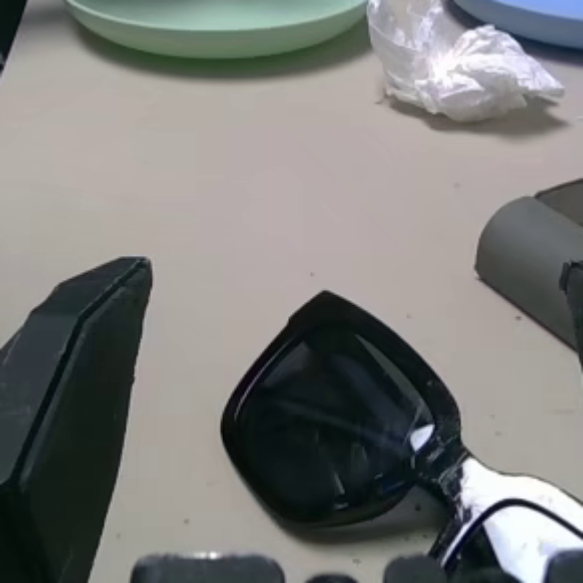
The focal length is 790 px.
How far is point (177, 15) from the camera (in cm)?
45.7
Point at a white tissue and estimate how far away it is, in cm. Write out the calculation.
Position in the image: (475, 77)
Opposite edges: (369, 29), (538, 97)
Apparent size = √((538 - 369)² + (97 - 29)²) = 182 px
Physical size ≈ 8.0 cm
Depth = focal length × physical size / apparent size = 790 × 8.0 / 182 = 34.7 cm
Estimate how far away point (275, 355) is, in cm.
21.0
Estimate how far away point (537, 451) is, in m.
0.203
